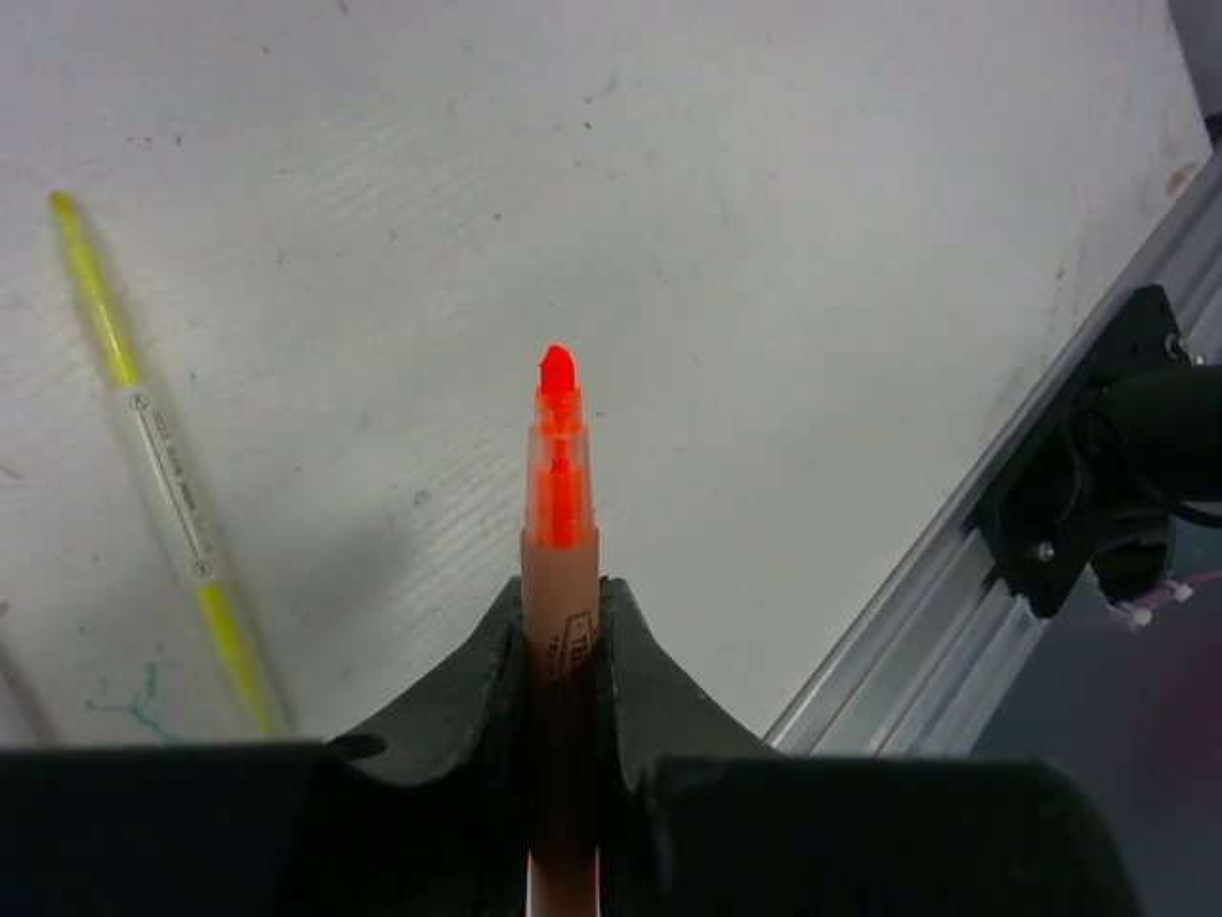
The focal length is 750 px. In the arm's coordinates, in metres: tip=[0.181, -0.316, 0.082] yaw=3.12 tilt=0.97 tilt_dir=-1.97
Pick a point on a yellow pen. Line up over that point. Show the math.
Yellow pen: at (159, 463)
Spot straight below the gripper: (463, 556)
Gap right in the picture: about -0.076 m
Gap up in the picture: about 0.024 m
Picture right, in the arm's axes = (cos(yaw), sin(yaw)) = (cos(3.12), sin(3.12)) = (-1.000, 0.022)
Picture up, in the arm's axes = (-sin(yaw), cos(yaw)) = (-0.022, -1.000)
Move = gap right * picture right + gap up * picture up = -0.076 * (-1.000, 0.022) + 0.024 * (-0.022, -1.000) = (0.075, -0.026) m
New position = tip + move = (0.181, -0.316) + (0.075, -0.026) = (0.256, -0.342) m
Length of the move = sqrt(0.075^2 + (-0.026)^2) = 0.079 m
Lined up before the move (within 0.02 m)? 0.079 >= 0.02, so no
